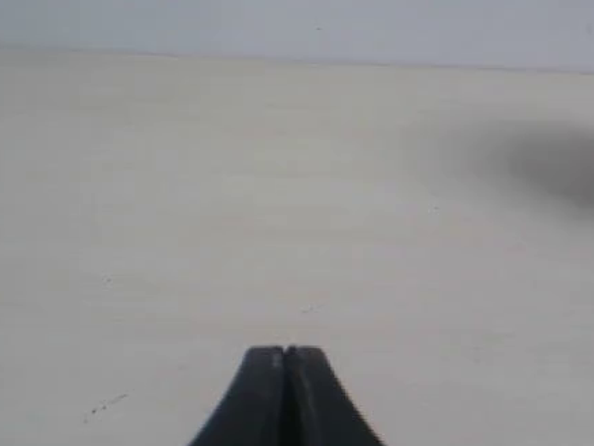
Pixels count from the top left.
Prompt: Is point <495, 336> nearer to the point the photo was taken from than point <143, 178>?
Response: yes

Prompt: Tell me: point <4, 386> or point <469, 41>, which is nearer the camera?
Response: point <4, 386>

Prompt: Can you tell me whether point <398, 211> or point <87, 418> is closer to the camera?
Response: point <87, 418>

